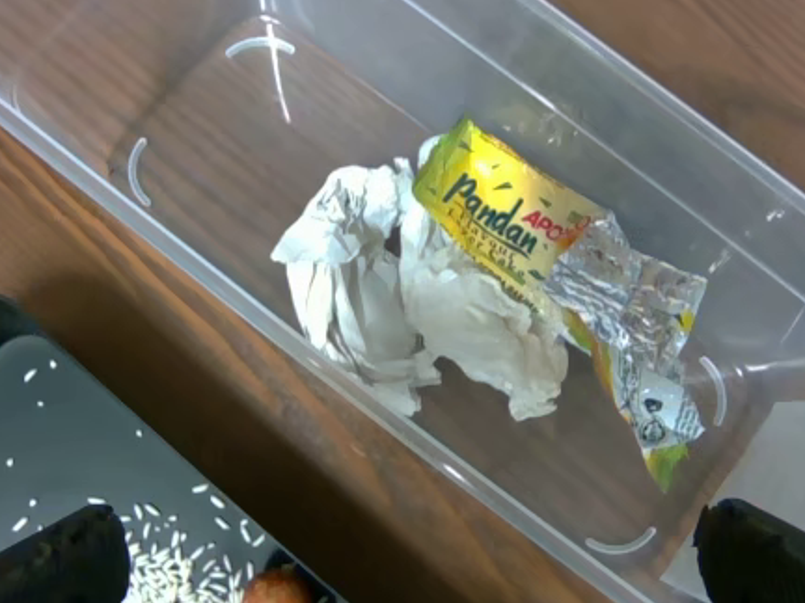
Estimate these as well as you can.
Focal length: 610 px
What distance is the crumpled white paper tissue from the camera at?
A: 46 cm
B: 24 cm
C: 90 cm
B
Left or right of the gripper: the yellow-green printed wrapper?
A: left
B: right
B
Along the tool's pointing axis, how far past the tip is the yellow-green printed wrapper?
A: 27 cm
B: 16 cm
B
